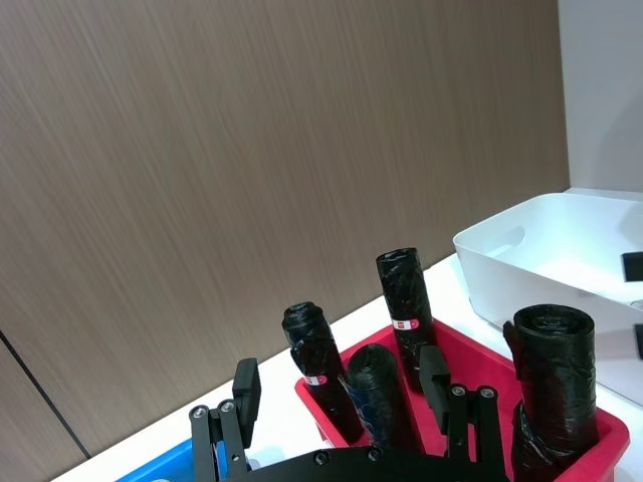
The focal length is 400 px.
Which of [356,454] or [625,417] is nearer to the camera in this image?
[356,454]

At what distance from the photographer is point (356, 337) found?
0.60 metres

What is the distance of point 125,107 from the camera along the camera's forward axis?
46.5 centimetres

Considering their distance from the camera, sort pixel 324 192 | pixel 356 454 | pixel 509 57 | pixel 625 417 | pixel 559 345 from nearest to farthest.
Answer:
pixel 356 454 < pixel 559 345 < pixel 625 417 < pixel 324 192 < pixel 509 57

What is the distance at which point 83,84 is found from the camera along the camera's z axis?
443mm

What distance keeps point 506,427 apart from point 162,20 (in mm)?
578

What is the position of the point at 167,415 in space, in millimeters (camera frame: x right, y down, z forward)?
(-220, 253, 553)

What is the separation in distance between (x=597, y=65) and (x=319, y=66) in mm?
544

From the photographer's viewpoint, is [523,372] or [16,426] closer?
[523,372]

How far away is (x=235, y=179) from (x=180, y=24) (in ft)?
0.65

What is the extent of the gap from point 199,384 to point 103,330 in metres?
0.15

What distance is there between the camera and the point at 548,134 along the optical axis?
798 millimetres

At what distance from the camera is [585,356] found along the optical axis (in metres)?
0.25

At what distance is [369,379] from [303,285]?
0.35 metres

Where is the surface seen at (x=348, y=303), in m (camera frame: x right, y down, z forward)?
(0.041, 0.112, 0.658)

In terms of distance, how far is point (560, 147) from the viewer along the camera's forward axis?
0.82 metres

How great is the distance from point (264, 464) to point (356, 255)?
33.0 centimetres

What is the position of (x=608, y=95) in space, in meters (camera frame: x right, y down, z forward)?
(0.529, -0.261, 0.728)

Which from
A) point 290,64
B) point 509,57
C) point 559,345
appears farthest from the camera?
point 509,57

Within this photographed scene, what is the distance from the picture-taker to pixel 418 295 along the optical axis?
41.7 centimetres

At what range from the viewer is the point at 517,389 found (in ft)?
1.18

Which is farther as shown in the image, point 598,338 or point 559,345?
point 598,338

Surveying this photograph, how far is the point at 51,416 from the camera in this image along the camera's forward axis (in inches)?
19.20
